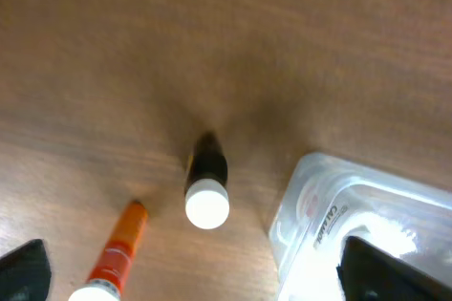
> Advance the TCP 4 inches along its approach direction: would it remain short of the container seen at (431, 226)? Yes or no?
yes
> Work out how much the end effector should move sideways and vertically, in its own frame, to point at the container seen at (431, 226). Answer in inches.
The gripper should go 9.9 inches right and 6.0 inches down.
